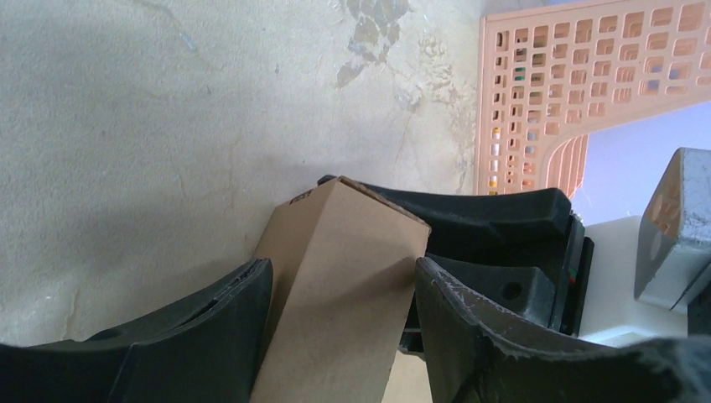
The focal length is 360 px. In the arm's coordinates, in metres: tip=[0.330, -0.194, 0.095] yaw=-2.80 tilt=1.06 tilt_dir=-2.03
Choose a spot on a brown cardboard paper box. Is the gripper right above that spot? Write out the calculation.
Brown cardboard paper box: pixel (344, 243)
Spot straight below the gripper: (225, 232)
Gap right in the picture ≈ -0.003 m
Gap up in the picture ≈ 0.010 m, ignoring height (the point only appears below the landing spot because of the viewpoint)
Picture right, in the arm's axes = (cos(yaw), sin(yaw)) = (cos(-2.80), sin(-2.80)) = (-0.942, -0.335)
Picture up, in the arm's axes = (-sin(yaw), cos(yaw)) = (0.335, -0.942)
Move = gap right × picture right + gap up × picture up = -0.003 × (-0.942, -0.335) + 0.010 × (0.335, -0.942) = (0.006, -0.008) m
New position = tip + move = (0.330, -0.194) + (0.006, -0.008) = (0.336, -0.202) m
Length of the move = √(0.006² + (-0.008)²) = 0.010 m
Lined up (within 0.02 m)? 0.010 < 0.02, so yes
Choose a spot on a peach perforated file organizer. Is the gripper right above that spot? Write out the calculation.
Peach perforated file organizer: pixel (594, 65)
Spot straight below the gripper: (225, 232)
Gap right in the picture ≈ 0.351 m
Gap up in the picture ≈ 0.130 m
Picture right, in the arm's axes = (cos(yaw), sin(yaw)) = (cos(-2.80), sin(-2.80)) = (-0.942, -0.335)
Picture up, in the arm's axes = (-sin(yaw), cos(yaw)) = (0.335, -0.942)
Move = gap right × picture right + gap up × picture up = 0.351 × (-0.942, -0.335) + 0.130 × (0.335, -0.942) = (-0.287, -0.240) m
New position = tip + move = (0.330, -0.194) + (-0.287, -0.240) = (0.043, -0.434) m
Length of the move = √((-0.287)² + (-0.240)²) = 0.374 m
Lined up (within 0.02 m)? 0.374 ≥ 0.02, so no
